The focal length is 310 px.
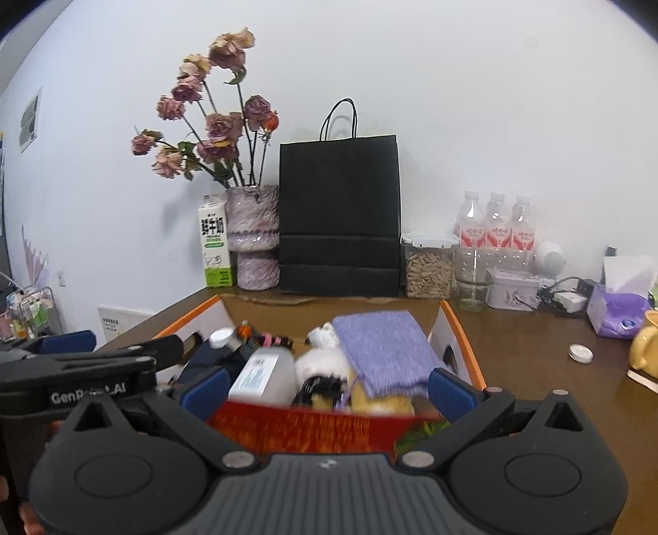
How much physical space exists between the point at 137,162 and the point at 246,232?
592 millimetres

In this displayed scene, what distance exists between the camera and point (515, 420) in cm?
7.5

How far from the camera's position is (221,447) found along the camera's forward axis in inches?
2.30

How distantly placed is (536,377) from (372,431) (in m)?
0.266

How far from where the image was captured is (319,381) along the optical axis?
266mm

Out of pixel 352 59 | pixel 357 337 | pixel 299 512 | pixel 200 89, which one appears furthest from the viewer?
pixel 352 59

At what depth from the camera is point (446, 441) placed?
0.062m

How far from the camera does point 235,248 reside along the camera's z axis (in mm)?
668

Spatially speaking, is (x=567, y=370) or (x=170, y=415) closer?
(x=170, y=415)

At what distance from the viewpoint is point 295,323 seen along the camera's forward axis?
0.442 metres

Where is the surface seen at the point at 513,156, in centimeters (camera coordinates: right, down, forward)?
(41.8, -32.1, 55.3)

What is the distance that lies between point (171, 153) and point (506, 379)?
73.1 centimetres

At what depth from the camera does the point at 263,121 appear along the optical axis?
1.704 feet

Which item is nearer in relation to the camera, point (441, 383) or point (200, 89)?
point (441, 383)

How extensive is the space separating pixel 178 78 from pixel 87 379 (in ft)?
2.125

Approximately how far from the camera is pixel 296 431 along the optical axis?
211mm

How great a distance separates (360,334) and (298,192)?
1.329ft

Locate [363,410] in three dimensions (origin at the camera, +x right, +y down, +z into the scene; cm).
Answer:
(2.7, 9.1, 23.4)

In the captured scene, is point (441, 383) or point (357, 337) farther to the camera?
point (357, 337)

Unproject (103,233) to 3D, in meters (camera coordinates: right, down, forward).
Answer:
(-0.902, -0.256, 0.957)

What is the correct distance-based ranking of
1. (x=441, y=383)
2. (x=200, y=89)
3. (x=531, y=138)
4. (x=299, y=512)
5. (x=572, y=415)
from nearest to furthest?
(x=299, y=512) → (x=572, y=415) → (x=441, y=383) → (x=200, y=89) → (x=531, y=138)

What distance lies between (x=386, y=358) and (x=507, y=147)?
0.598m

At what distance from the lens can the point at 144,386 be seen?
0.124m
